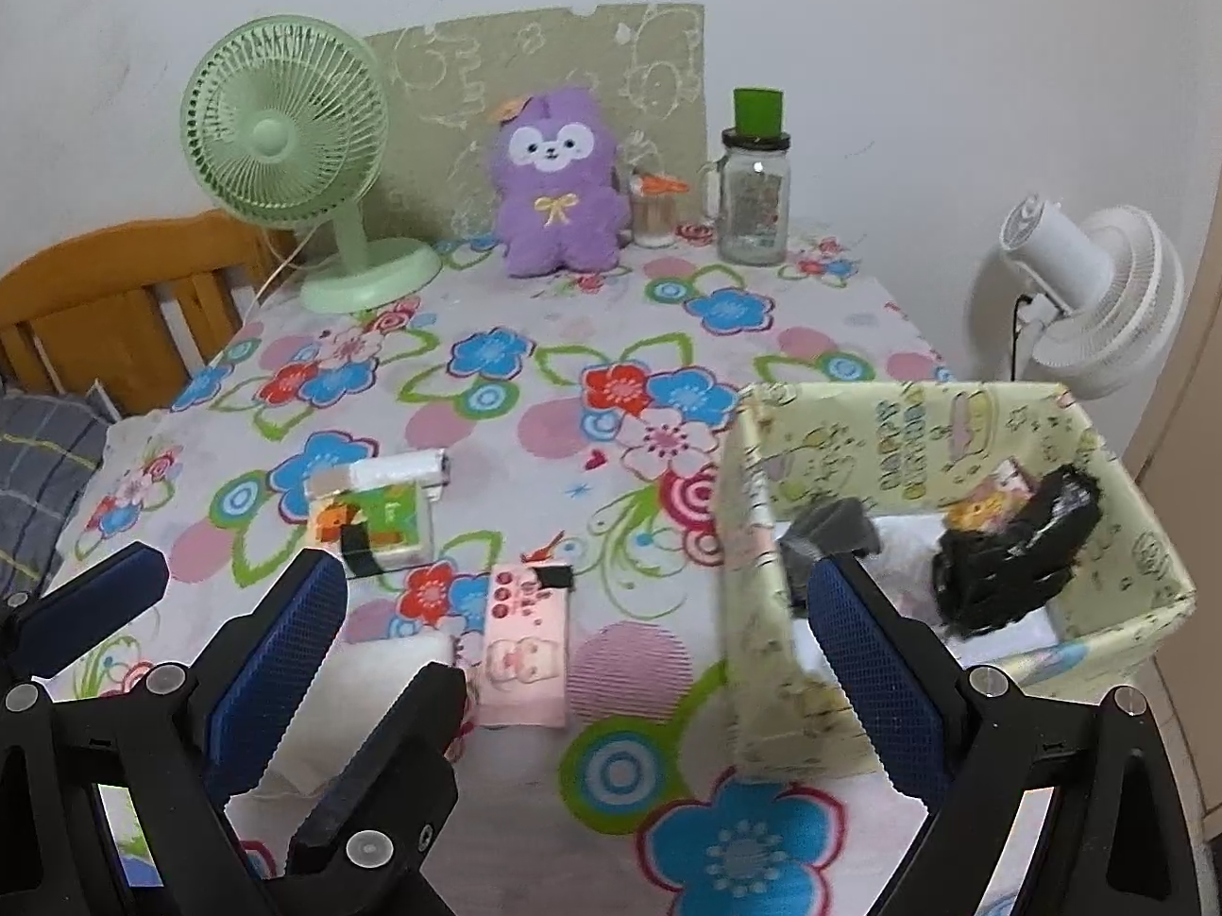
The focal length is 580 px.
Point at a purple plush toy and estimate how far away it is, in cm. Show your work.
Position in the image: (561, 213)
Opposite edges: (495, 186), (612, 177)
Span in the image = √((612 - 495)² + (186 - 177)²) = 117 px
Actual span ≈ 12.7 cm
Depth = focal length · actual span / span in the image = 580 · 12.7 / 117 = 63.0 cm
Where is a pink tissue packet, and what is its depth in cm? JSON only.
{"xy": [524, 614], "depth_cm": 27.3}
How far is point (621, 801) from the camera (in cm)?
20.0
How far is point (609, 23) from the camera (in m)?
0.57
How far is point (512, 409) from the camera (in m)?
0.43
